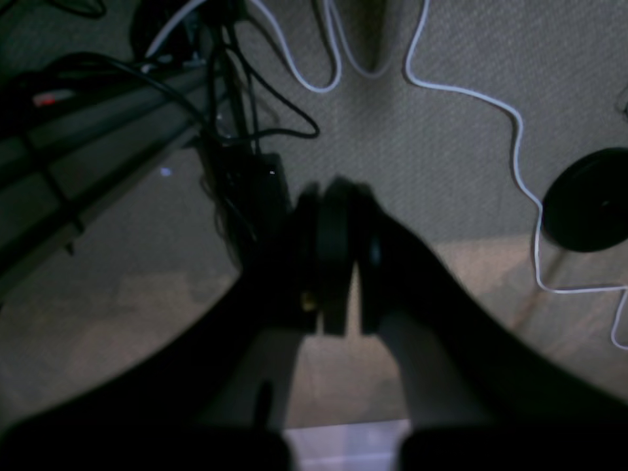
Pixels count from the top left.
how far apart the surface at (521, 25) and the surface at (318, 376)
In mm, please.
757 mm
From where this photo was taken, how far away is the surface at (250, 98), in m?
0.516 m
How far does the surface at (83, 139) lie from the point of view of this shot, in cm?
21.7 cm
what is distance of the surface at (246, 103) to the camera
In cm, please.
51.9 cm
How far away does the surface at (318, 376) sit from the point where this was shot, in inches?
32.3 in
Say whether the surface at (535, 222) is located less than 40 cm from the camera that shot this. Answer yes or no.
no
